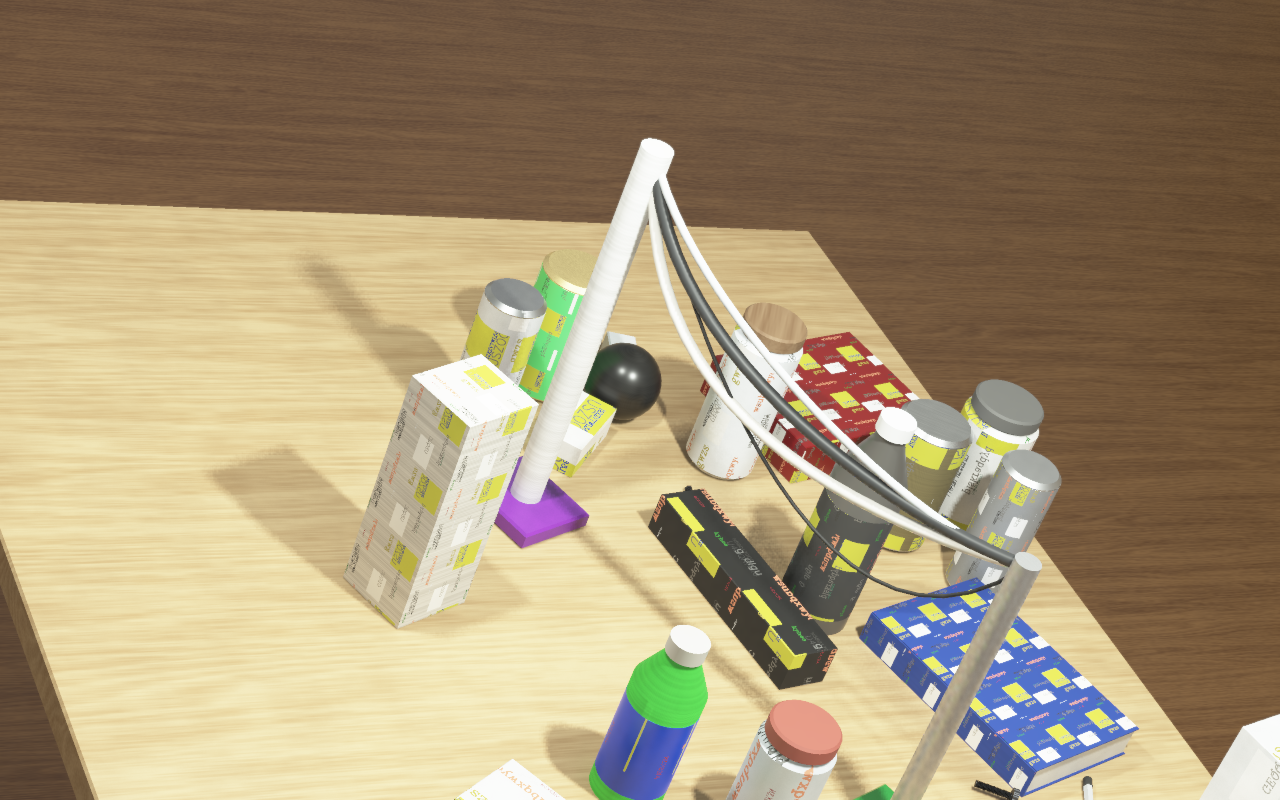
What distance separates the bottle at x=654, y=720 from the camera? Use feet. A rough figure will do.
Maybe 7 feet.
What distance separates the box at x=742, y=588 from the camera? Use feet. A rough figure will do.
Maybe 7 feet.
What distance separates the jar at x=715, y=424 from the camera? Use feet. A rough figure will do.
Maybe 8 feet.
